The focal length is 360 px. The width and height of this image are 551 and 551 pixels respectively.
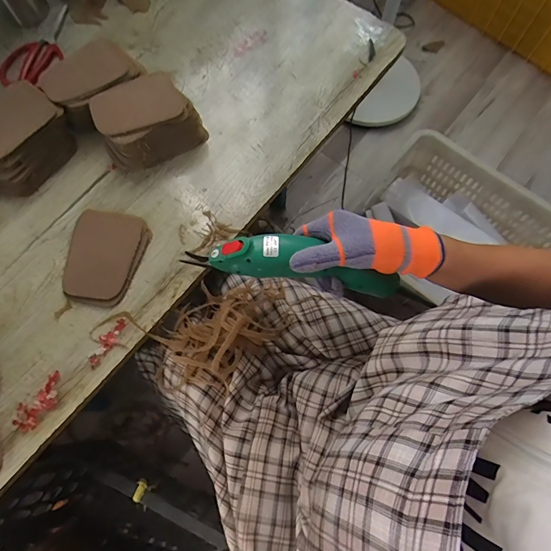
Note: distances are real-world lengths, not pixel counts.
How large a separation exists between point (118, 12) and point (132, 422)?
0.881m

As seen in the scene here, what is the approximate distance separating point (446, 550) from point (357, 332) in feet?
1.102

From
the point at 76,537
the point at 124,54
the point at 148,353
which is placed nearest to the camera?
the point at 148,353

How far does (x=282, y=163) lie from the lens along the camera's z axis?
0.556m

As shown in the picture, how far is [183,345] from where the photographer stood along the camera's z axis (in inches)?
18.20

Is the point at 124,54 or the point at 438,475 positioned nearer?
the point at 438,475

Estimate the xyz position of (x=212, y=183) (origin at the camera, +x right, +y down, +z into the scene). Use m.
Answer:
(-0.092, -0.134, 0.540)

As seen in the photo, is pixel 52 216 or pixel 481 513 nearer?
pixel 481 513

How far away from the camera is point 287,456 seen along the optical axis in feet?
1.318

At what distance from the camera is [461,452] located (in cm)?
17.4

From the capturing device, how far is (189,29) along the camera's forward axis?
655 mm

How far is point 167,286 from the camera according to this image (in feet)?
1.581

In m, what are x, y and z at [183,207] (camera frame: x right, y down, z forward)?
(-0.132, -0.097, 0.525)

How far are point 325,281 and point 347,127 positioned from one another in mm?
963

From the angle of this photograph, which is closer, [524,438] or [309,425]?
[524,438]

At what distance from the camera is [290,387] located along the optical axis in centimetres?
47.4

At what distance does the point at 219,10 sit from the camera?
0.662 metres

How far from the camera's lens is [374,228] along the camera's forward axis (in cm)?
36.7

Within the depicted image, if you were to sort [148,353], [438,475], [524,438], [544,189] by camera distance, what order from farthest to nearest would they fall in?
[544,189] → [148,353] → [524,438] → [438,475]

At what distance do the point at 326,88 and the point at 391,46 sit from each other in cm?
14.7

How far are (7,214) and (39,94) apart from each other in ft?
0.582

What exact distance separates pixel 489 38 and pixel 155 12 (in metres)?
1.145

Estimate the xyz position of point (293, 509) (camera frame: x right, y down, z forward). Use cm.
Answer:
(2.0, 25.7, 38.7)
